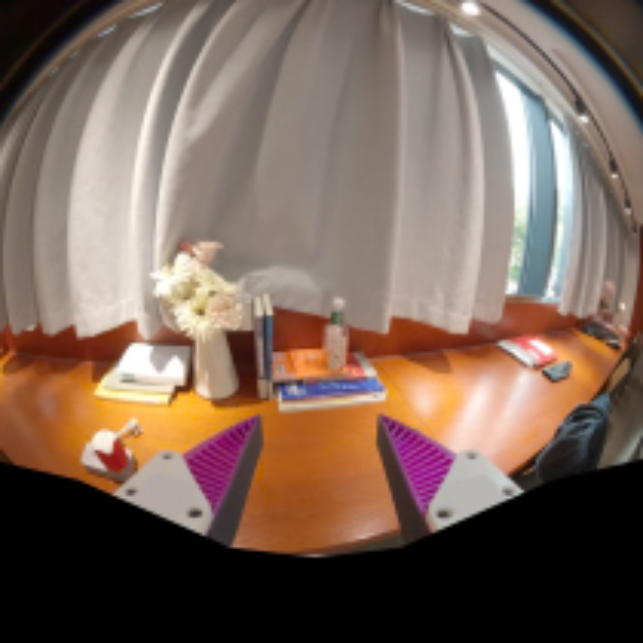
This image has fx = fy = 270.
Looking at this photo, what's the depth of the wooden desk seen at (316, 494) (millimeters)? Answer: 424 mm
Length of the straight line joining the small bottle seen at (335, 338) and the upright books seen at (264, 341) (millimeters)? Answer: 185 mm
Compared with the spot at (332, 528), is the blue book seen at (329, 387) farther from the camera? Answer: Yep
Please tell me the depth of the upright books seen at (264, 341) as seen from the camera. Report lengths in millimeters. Answer: 621 mm
